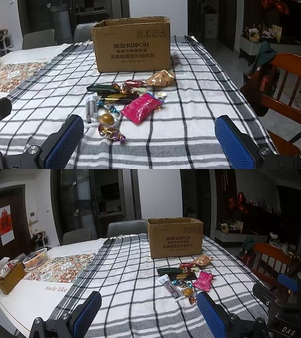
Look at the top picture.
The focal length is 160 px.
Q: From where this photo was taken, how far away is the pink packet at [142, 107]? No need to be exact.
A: 0.30 m
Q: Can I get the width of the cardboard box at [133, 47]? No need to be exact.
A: 0.23 m
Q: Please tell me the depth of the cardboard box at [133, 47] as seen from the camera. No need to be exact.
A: 0.47 m
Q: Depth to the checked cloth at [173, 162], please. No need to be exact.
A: 0.21 m
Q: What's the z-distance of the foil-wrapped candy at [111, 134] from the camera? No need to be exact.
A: 0.25 m
